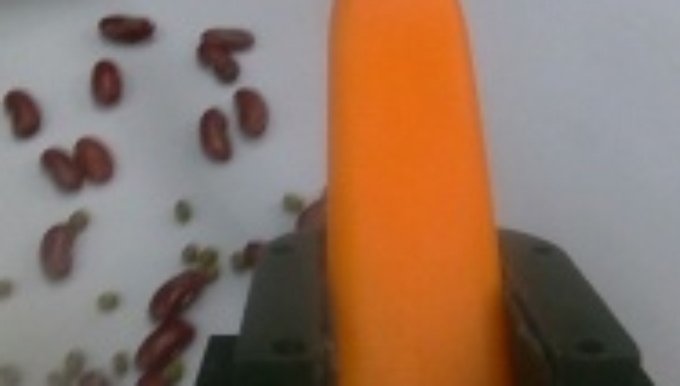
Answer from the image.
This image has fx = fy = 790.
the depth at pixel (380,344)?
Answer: ~81 mm
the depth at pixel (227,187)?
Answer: ~216 mm
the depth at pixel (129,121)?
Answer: ~225 mm
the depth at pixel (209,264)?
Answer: ~200 mm
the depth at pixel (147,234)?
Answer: ~203 mm
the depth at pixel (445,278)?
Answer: ~82 mm
